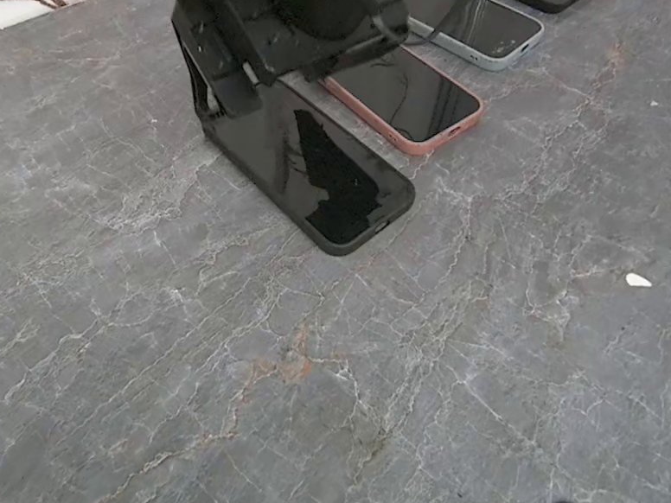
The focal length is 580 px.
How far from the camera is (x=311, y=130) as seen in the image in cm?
40.5

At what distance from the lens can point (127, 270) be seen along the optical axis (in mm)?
332

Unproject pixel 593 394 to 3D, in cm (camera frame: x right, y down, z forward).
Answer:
(12.1, 6.3, 31.2)

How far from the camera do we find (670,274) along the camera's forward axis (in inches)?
14.17

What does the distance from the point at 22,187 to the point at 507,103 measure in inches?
13.83

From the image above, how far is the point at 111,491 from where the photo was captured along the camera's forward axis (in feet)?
0.860

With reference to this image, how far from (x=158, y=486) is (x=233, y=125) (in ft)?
0.750

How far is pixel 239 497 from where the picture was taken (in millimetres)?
267

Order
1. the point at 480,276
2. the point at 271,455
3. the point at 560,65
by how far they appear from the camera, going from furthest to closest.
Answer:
the point at 560,65 > the point at 480,276 > the point at 271,455

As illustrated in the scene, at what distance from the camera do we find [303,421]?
0.952ft

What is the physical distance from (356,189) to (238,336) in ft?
0.395

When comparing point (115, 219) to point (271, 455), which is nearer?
point (271, 455)

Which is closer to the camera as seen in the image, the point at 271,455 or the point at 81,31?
the point at 271,455

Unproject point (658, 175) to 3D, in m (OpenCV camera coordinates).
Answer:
(0.204, -0.048, 0.409)

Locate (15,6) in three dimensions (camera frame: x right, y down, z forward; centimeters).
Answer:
(-31.4, -22.5, 51.1)

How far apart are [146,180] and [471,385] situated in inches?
9.05

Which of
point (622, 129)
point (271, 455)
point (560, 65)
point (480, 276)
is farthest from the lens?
point (560, 65)

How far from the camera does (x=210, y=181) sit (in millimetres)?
378

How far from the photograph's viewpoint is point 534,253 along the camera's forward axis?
362 mm

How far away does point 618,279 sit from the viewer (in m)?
0.355

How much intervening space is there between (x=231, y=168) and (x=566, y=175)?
22.0cm

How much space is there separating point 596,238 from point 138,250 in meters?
0.273

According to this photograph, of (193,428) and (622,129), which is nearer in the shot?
(193,428)
